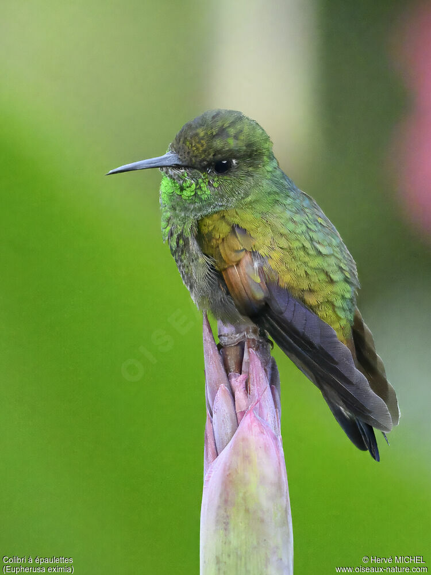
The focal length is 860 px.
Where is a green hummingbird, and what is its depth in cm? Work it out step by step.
Position in the image: (269, 262)
Edge pixels: (180, 130), (387, 429)
Size in pixels = √((387 - 180)² + (429 - 130)²) = 364 px
True size ≈ 8.5 cm
Depth = focal length × true size / size in pixels = 860 × 8.5 / 364 = 20.1 cm
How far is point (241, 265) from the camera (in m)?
0.200
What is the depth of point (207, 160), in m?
0.198
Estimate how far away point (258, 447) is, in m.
0.165
